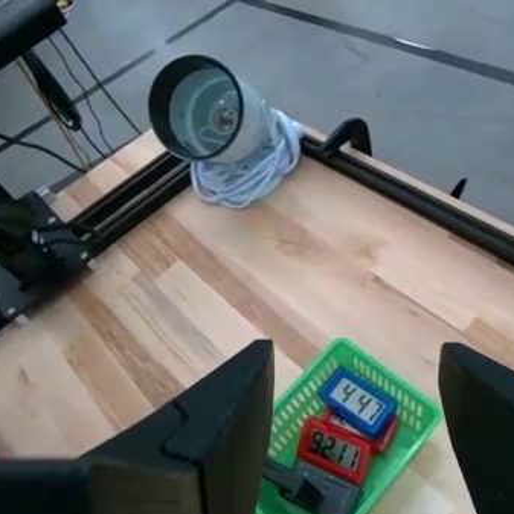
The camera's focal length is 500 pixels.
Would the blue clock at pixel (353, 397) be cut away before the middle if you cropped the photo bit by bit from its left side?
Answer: No
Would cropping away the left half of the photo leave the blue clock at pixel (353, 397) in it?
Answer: Yes
